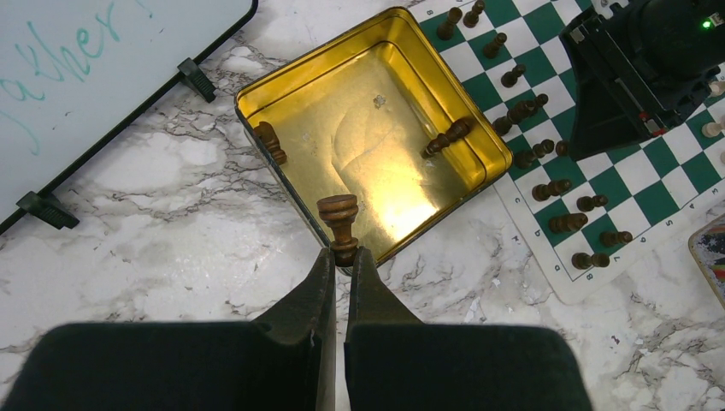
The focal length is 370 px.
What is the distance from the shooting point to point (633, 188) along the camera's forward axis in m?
0.382

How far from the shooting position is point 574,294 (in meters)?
0.353

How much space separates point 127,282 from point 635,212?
1.576 ft

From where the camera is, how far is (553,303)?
1.146ft

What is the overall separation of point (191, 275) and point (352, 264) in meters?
0.231

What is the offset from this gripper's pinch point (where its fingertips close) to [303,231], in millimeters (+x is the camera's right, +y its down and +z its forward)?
(-48, 0, 175)

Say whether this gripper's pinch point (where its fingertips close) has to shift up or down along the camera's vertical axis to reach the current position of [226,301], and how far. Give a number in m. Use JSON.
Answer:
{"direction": "down", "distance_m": 0.057}

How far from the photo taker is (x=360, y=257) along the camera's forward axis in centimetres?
13.0

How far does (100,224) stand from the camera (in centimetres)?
29.9

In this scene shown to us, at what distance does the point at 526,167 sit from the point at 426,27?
0.568 ft

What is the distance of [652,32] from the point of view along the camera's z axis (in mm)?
224

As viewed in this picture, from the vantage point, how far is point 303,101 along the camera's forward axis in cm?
34.0

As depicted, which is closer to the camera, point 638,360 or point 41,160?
point 41,160

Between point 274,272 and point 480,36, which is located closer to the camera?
point 274,272

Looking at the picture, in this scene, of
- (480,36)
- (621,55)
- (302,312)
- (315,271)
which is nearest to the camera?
(302,312)

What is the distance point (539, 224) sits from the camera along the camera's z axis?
0.359m

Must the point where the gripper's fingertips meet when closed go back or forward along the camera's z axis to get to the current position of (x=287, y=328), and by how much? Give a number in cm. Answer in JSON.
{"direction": "back", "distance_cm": 7.6}

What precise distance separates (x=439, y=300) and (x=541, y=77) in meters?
0.256

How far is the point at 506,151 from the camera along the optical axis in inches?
12.11

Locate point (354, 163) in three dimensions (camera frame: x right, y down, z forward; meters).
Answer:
(-0.011, -0.043, 0.339)

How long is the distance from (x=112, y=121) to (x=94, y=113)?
0.013 metres

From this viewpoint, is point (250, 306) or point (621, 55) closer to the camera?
point (621, 55)

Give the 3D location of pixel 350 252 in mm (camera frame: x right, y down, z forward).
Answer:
(-6, 16, 137)

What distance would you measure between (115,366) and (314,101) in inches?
13.03

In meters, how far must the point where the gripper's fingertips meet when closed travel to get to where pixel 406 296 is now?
0.194

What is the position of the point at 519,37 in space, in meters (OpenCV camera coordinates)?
(0.163, -0.183, 0.391)

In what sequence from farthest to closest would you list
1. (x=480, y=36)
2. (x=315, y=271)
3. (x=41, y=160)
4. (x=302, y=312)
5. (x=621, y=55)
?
1. (x=480, y=36)
2. (x=41, y=160)
3. (x=621, y=55)
4. (x=315, y=271)
5. (x=302, y=312)
